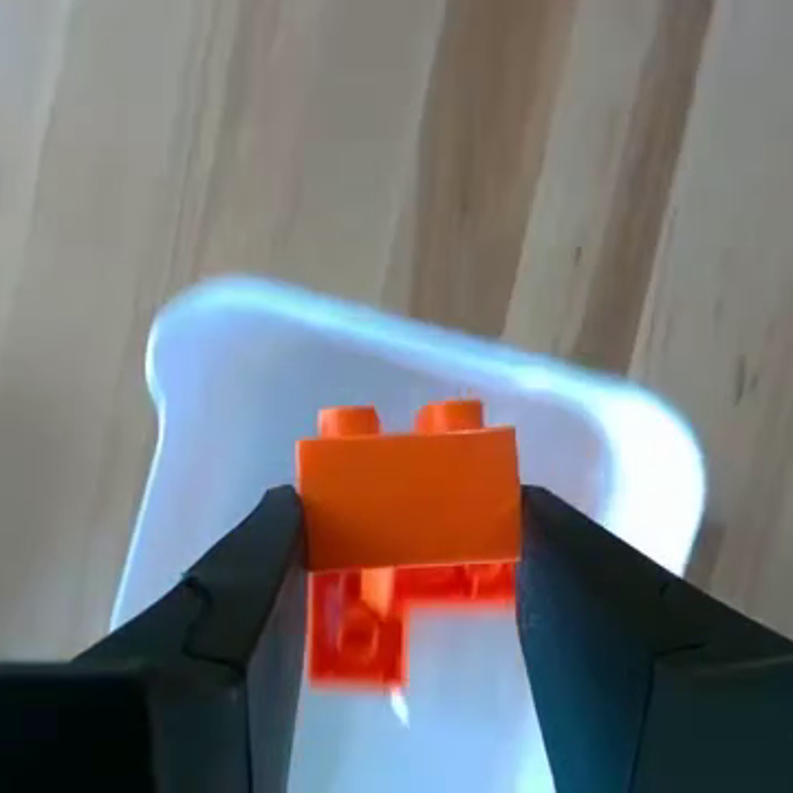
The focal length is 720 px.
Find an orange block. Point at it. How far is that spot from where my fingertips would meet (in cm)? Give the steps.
Where the fingertips would meet: pixel (410, 528), depth ≈ 11.0 cm
Orange block: pixel (410, 496), depth ≈ 9.8 cm
Ahead = object depth − fingertip depth = 9.8 − 11.0 = -1.2 cm
Right of the fingertips ≈ -0.1 cm
Down from the fingertips ≈ -0.6 cm
Distance = √(ahead² + right² + down²) = √((-1.2)² + (-0.1)² + (-0.6)²) = 1.3 cm
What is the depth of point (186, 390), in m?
0.258
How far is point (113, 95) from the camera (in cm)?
25.8
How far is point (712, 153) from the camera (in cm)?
23.8
